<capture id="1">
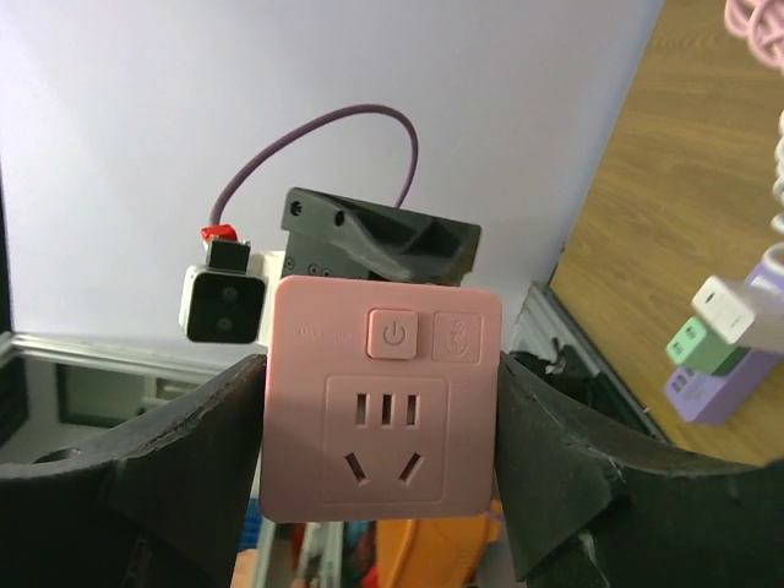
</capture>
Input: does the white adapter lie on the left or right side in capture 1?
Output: right
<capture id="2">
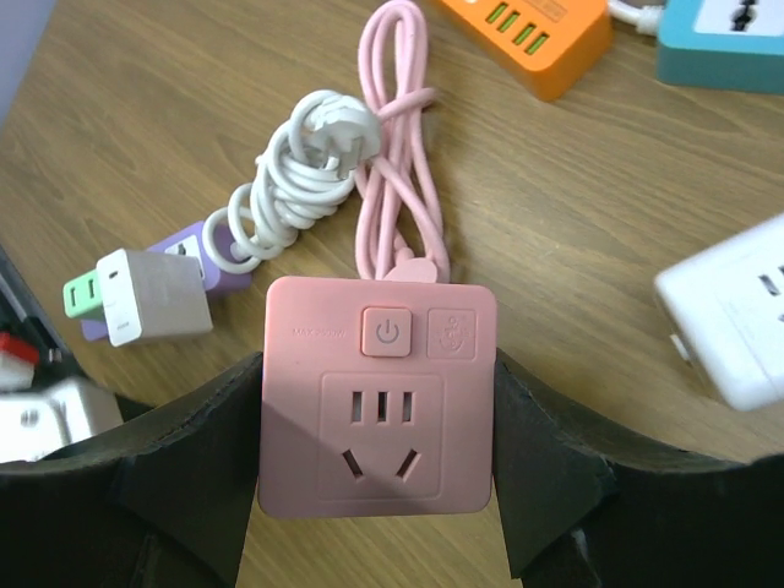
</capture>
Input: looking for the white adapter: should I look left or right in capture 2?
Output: left
